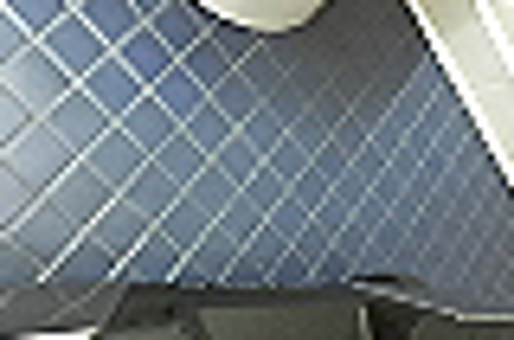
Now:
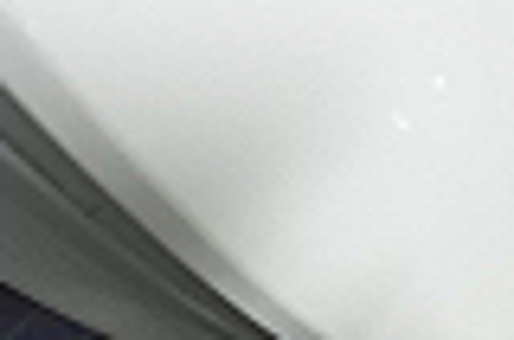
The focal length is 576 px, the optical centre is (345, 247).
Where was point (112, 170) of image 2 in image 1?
out of view
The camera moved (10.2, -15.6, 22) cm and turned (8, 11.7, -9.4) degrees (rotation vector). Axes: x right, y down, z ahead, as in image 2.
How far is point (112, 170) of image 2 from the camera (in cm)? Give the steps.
Same point in image 1: out of view, so can't triangulate
Depth by eye ≈ 9.4 cm
